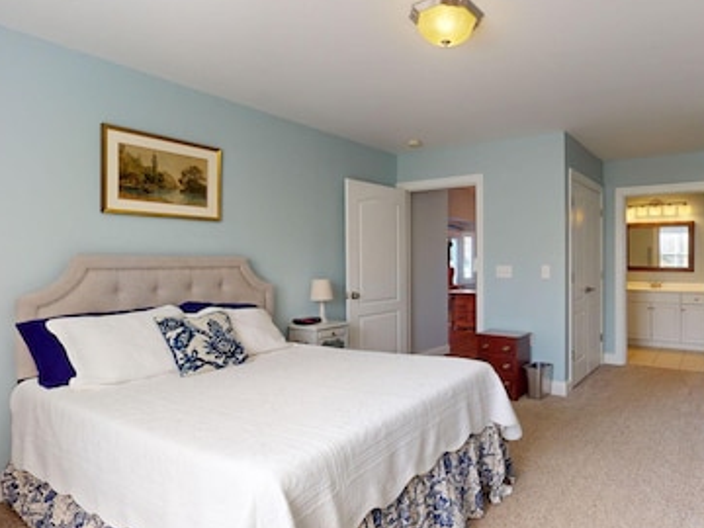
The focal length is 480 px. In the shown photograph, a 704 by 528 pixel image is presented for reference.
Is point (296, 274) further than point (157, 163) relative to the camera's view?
Yes

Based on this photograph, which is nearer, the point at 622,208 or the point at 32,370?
the point at 32,370

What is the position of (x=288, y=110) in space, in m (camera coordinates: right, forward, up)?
(-0.44, 3.81, 1.17)

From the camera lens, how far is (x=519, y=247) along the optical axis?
426cm

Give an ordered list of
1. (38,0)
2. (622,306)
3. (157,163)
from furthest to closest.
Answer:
(622,306), (157,163), (38,0)

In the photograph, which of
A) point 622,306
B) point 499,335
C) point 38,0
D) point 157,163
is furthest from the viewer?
point 622,306

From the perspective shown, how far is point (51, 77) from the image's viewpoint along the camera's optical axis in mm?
2902

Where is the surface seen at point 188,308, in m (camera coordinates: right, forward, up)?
(-0.97, 3.28, -0.28)

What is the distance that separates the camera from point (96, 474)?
1978 millimetres

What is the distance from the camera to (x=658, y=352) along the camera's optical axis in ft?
17.9

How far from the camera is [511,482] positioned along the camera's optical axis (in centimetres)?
248

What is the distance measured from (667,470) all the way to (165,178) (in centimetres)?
353

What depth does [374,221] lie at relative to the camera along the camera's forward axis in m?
4.65

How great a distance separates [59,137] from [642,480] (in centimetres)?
367

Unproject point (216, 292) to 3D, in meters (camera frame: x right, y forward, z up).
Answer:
(-0.87, 3.52, -0.19)

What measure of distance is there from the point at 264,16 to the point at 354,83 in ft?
2.89

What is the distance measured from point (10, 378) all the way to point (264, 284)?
1.51 metres

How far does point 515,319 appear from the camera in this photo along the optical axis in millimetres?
4320

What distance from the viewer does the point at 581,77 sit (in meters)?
2.74

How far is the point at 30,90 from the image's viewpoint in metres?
2.84

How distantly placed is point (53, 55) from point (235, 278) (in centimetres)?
160

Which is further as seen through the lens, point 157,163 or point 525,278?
point 525,278

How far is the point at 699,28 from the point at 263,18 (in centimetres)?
211
